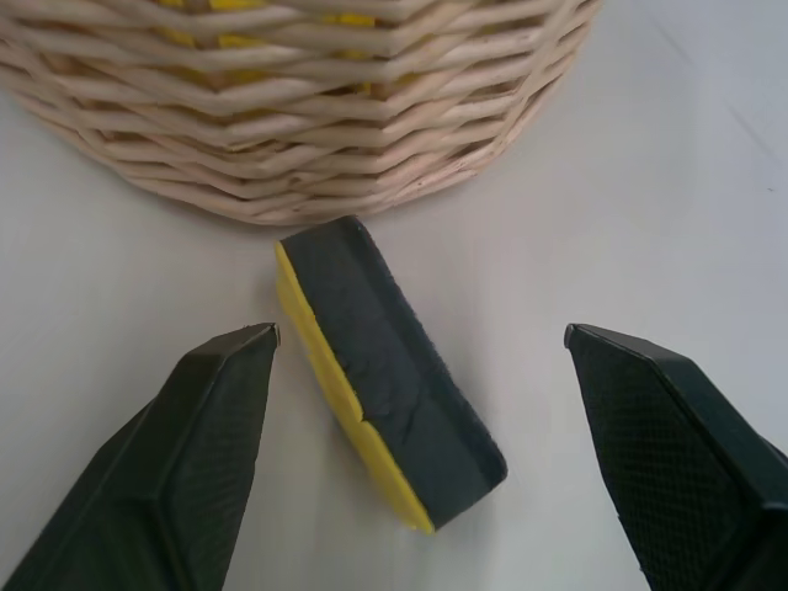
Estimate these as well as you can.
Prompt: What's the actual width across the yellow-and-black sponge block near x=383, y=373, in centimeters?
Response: 3.0 centimeters

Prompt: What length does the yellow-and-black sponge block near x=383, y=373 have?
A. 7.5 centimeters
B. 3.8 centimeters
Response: A.

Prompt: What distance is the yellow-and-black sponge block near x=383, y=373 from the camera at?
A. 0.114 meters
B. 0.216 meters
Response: A.

